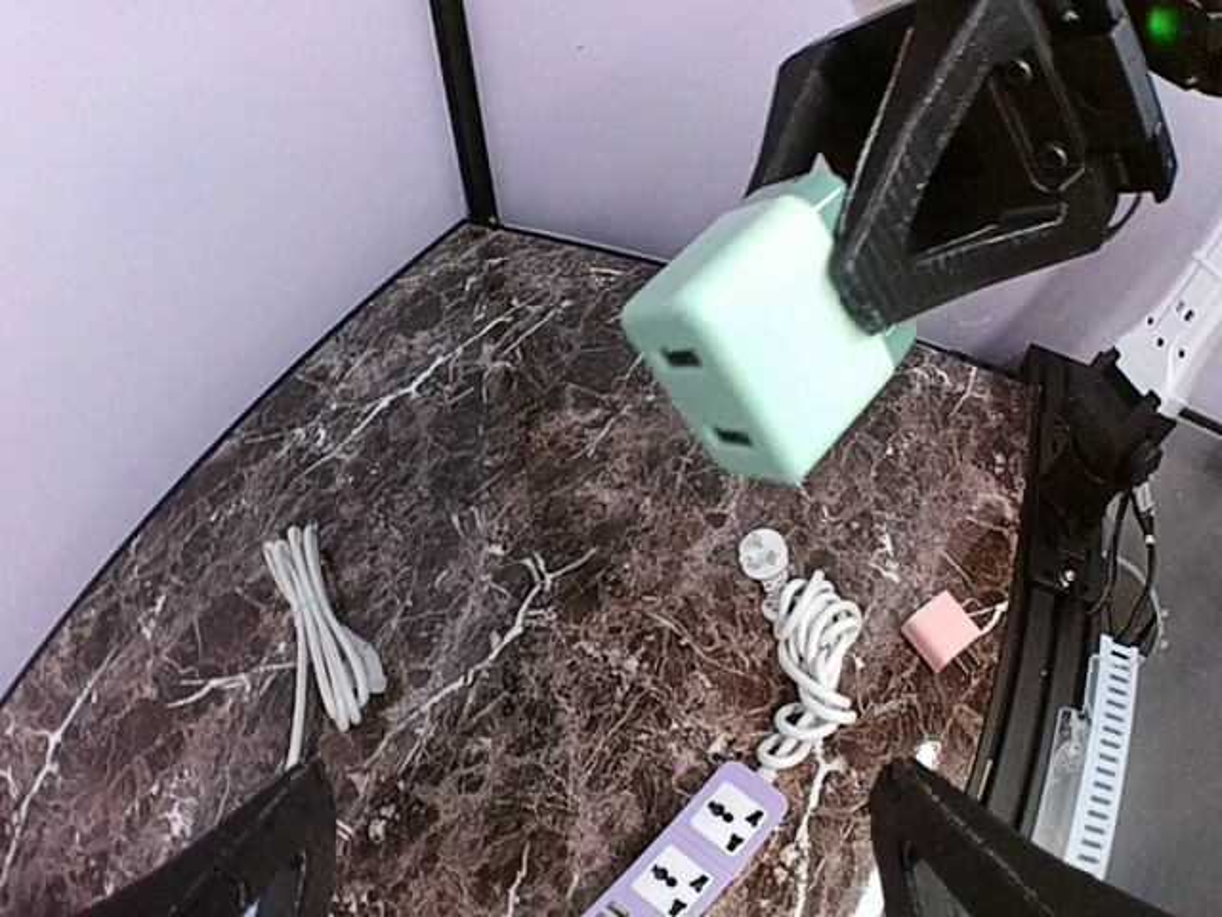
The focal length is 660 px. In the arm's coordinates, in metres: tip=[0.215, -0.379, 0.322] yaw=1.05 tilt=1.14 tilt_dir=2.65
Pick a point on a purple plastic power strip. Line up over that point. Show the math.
Purple plastic power strip: pixel (684, 870)
Where the gripper would land: (638, 898)
Gap right in the picture ≈ 0.026 m
Gap up in the picture ≈ 0.016 m
Picture right, in the arm's axes = (cos(yaw), sin(yaw)) = (cos(1.05), sin(1.05)) = (0.498, 0.867)
Picture up, in the arm's axes = (-sin(yaw), cos(yaw)) = (-0.867, 0.498)
Move = gap right · picture right + gap up · picture up = 0.026 · (0.498, 0.867) + 0.016 · (-0.867, 0.498) = (-0.001, 0.031) m
New position = tip + move = (0.215, -0.379) + (-0.001, 0.031) = (0.214, -0.348) m
Length of the move = √((-0.001)² + 0.031²) = 0.031 m
Lined up before the move (within 0.02 m)? 0.031 ≥ 0.02, so no
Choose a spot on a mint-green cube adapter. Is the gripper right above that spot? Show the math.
Mint-green cube adapter: pixel (745, 333)
Where the gripper would land: (638, 898)
Gap right in the picture ≈ 0.025 m
Gap up in the picture ≈ 0.059 m
Picture right, in the arm's axes = (cos(yaw), sin(yaw)) = (cos(1.05), sin(1.05)) = (0.498, 0.867)
Picture up, in the arm's axes = (-sin(yaw), cos(yaw)) = (-0.867, 0.498)
Move = gap right · picture right + gap up · picture up = 0.025 · (0.498, 0.867) + 0.059 · (-0.867, 0.498) = (-0.039, 0.051) m
New position = tip + move = (0.215, -0.379) + (-0.039, 0.051) = (0.176, -0.328) m
Length of the move = √((-0.039)² + 0.051²) = 0.064 m
Lined up (within 0.02 m)? 0.064 ≥ 0.02, so no
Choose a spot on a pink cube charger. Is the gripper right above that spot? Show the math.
Pink cube charger: pixel (940, 629)
Where the gripper would land: (638, 898)
Gap right in the picture ≈ 0.210 m
Gap up in the picture ≈ 0.152 m
Picture right, in the arm's axes = (cos(yaw), sin(yaw)) = (cos(1.05), sin(1.05)) = (0.498, 0.867)
Picture up, in the arm's axes = (-sin(yaw), cos(yaw)) = (-0.867, 0.498)
Move = gap right · picture right + gap up · picture up = 0.210 · (0.498, 0.867) + 0.152 · (-0.867, 0.498) = (-0.027, 0.258) m
New position = tip + move = (0.215, -0.379) + (-0.027, 0.258) = (0.188, -0.121) m
Length of the move = √((-0.027)² + 0.258²) = 0.259 m
Lined up (within 0.02 m)? 0.259 ≥ 0.02, so no
